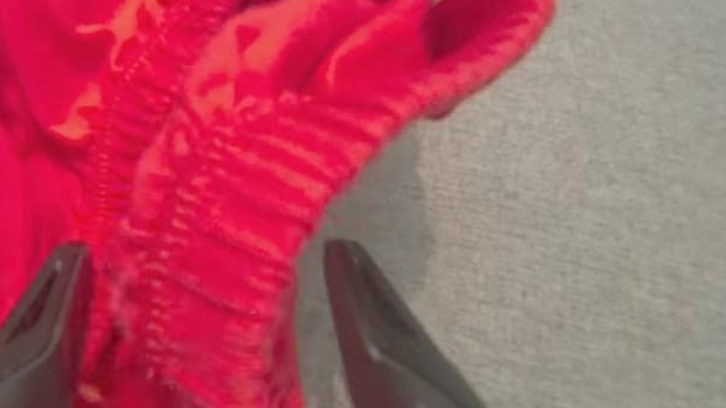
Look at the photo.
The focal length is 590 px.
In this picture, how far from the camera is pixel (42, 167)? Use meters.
About 0.092 meters.
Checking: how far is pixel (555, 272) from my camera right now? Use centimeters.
Depth: 14.2 centimeters.
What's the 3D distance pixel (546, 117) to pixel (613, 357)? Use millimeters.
It's about 71 millimeters.
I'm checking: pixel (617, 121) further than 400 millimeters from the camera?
no
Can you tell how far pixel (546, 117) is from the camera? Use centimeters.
Roughly 17.6 centimeters from the viewpoint.
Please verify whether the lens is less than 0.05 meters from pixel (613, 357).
no
